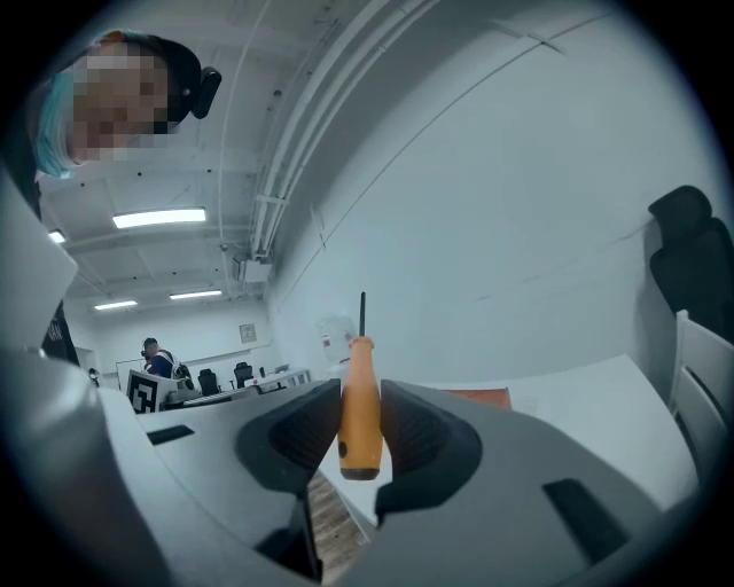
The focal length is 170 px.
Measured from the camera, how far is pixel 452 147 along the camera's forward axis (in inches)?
29.90

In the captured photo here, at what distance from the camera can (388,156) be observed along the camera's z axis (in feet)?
3.643

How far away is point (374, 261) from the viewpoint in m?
1.333

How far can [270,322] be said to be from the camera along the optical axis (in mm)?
4794

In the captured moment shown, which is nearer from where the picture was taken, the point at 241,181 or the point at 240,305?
the point at 241,181

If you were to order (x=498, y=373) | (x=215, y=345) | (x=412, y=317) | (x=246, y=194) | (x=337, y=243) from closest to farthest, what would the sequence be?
(x=498, y=373) < (x=412, y=317) < (x=337, y=243) < (x=246, y=194) < (x=215, y=345)

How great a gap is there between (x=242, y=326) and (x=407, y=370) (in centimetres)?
515.0

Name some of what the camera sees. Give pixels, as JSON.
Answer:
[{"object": "screwdriver", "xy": [358, 402]}]

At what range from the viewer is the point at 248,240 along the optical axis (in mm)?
2827

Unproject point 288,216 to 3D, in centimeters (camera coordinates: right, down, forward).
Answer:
(-134.2, -136.3, 275.7)

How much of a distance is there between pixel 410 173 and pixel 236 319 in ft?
18.226

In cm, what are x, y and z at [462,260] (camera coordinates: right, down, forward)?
(51.8, -17.2, 83.5)

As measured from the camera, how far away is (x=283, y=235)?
301.2 cm

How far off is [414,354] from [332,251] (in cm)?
129.2

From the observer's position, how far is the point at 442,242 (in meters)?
0.909

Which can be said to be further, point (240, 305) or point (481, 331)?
point (240, 305)

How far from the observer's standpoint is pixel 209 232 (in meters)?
2.515

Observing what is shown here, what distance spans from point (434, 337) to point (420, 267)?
43.9cm
